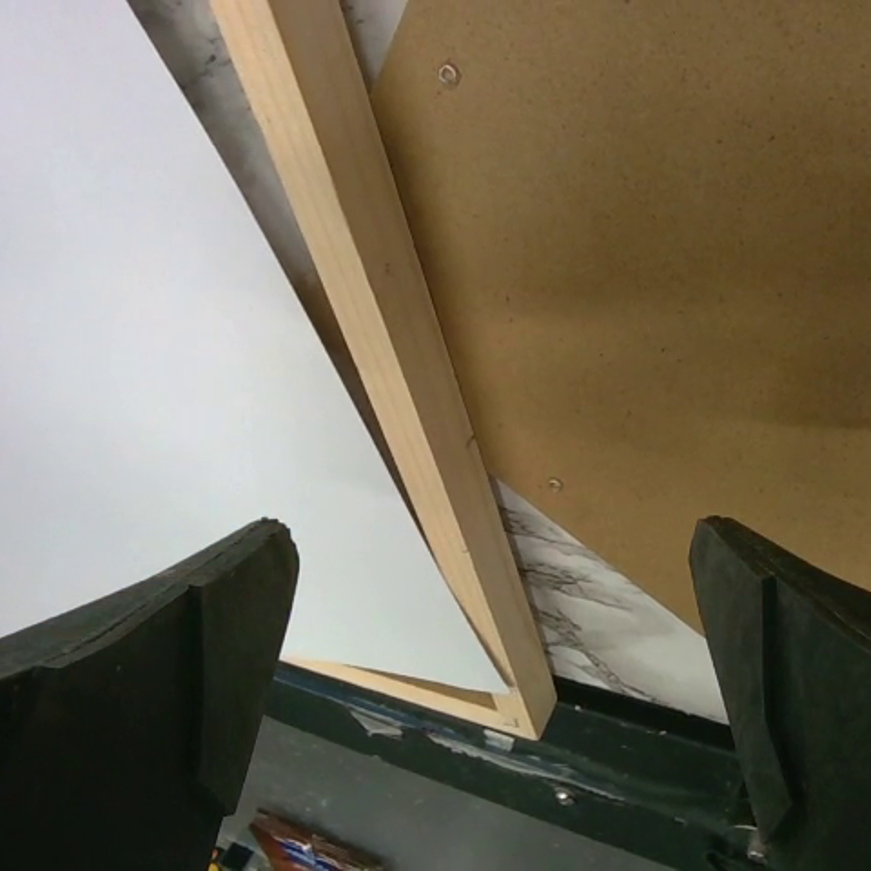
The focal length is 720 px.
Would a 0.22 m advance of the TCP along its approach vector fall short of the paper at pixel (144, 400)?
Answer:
No.
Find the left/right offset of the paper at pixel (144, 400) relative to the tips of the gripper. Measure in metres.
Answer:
Left: 0.137 m.
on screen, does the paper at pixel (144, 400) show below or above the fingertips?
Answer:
Above.
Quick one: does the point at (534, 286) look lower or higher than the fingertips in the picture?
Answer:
Higher.
